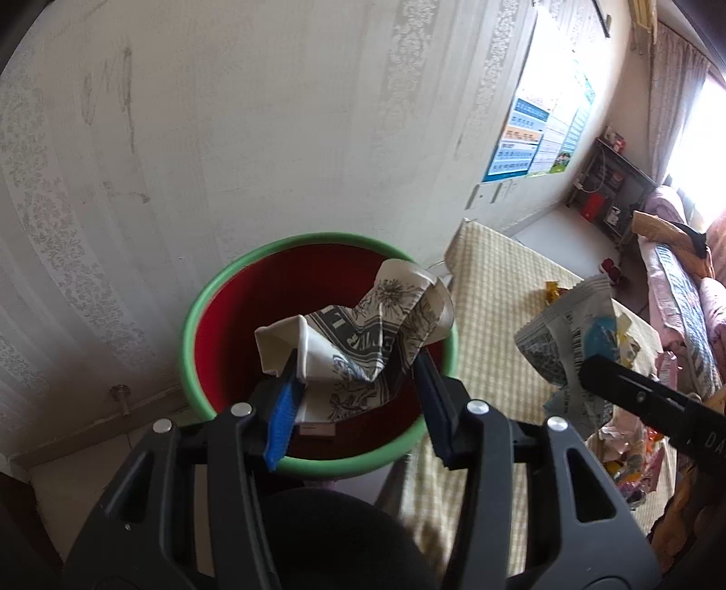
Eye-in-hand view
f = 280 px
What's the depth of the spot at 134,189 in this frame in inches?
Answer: 8.9 inches
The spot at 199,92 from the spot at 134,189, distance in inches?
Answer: 5.1 inches
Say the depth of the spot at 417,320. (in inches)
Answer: 4.8 inches
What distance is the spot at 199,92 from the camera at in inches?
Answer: 8.0 inches
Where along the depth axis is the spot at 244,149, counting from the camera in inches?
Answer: 11.5 inches
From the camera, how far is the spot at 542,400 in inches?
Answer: 9.4 inches
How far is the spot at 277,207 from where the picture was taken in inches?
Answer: 15.2 inches
